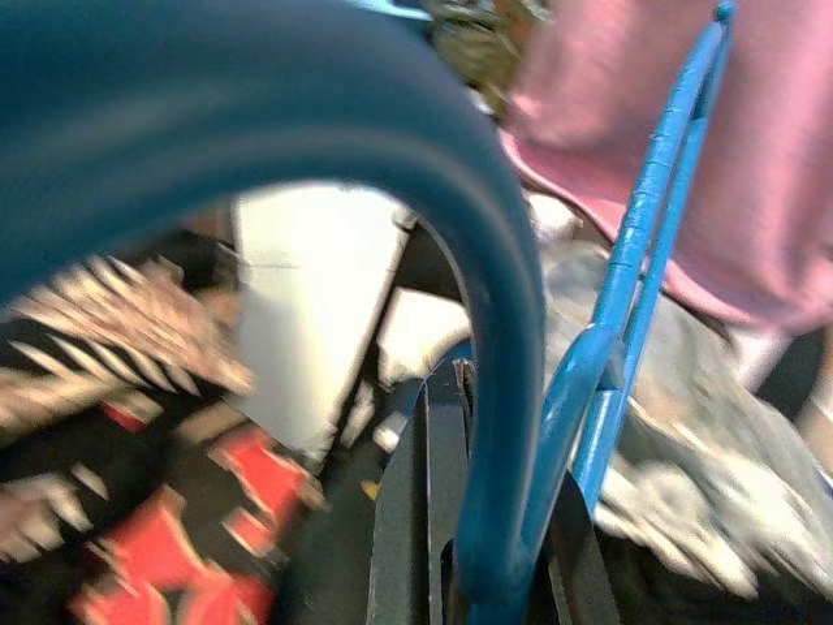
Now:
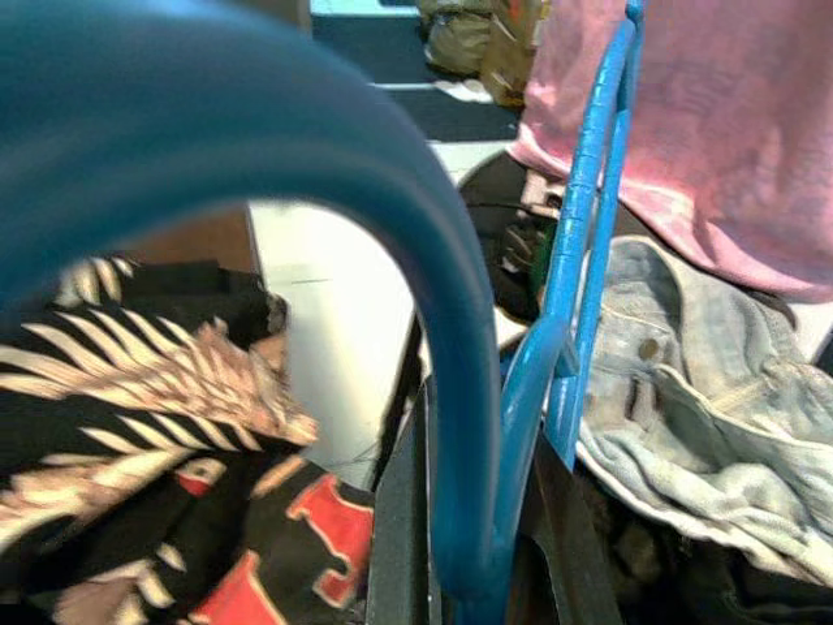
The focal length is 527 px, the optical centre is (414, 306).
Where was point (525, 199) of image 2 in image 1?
hidden
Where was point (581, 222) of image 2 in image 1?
moved
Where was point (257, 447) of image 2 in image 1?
[195, 391]
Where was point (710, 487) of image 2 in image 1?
[631, 488]
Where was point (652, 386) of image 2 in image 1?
hidden
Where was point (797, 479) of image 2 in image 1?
[708, 485]
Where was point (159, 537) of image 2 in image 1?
[82, 462]
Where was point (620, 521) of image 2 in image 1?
hidden
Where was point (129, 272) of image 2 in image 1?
hidden
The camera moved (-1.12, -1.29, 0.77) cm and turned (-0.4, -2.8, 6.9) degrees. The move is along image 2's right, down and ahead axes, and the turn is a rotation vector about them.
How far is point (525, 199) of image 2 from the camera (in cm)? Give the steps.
Match in image 1: hidden, so can't triangulate
Depth by eye ≈ 49.8 cm
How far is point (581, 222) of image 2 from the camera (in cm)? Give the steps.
Match in image 1: it moved, so can't triangulate
Depth by eye ≈ 11.5 cm
